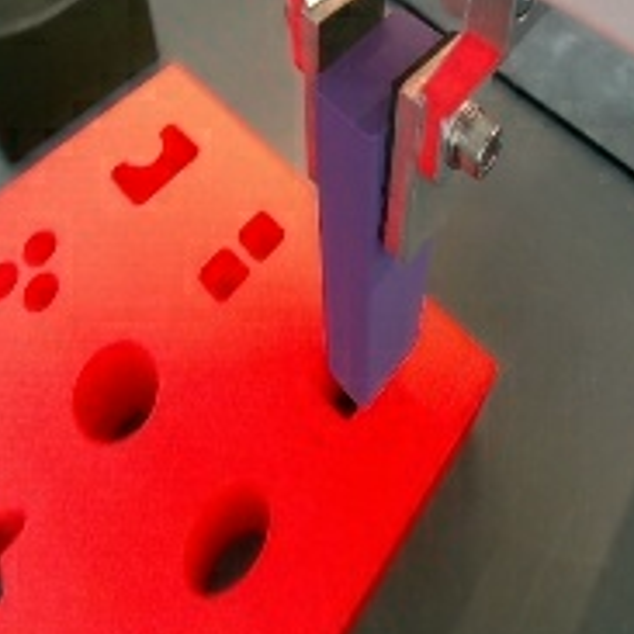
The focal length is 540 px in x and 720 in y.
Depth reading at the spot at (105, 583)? 20.0 cm
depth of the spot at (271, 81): 39.2 cm
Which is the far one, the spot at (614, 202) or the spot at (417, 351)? The spot at (614, 202)
